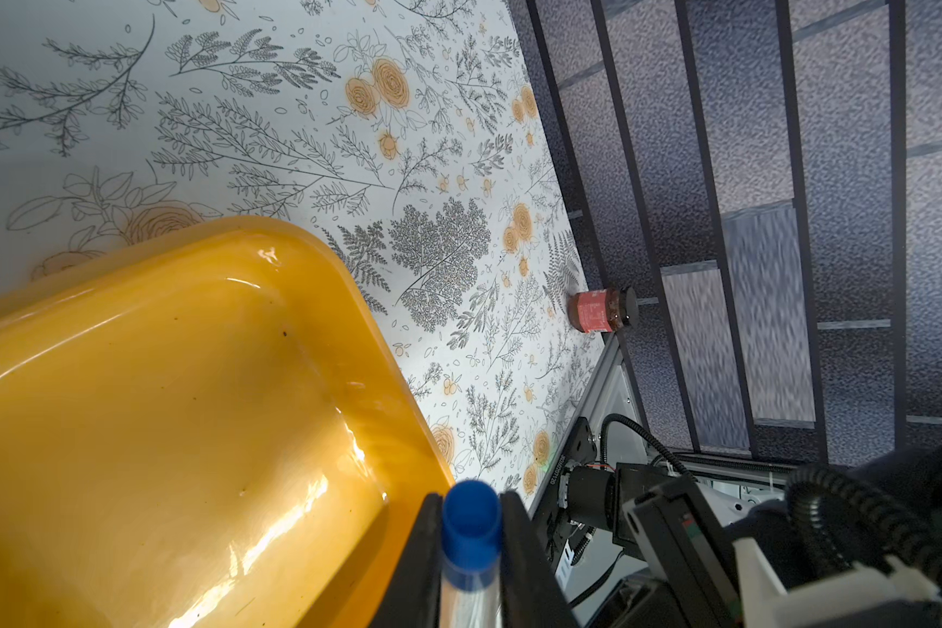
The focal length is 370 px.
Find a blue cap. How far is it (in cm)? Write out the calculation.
Pixel: (469, 504)
Edge pixels: (441, 524), (501, 527)
Size in the image = √((501 − 441)² + (527 − 524)²) = 60 px
True size ≈ 1.3 cm
Depth = focal length × true size ÷ size in the image = 370 × 1.3 ÷ 60 = 8.0 cm
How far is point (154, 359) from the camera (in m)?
0.180
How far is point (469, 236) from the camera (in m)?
0.385
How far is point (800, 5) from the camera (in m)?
0.396
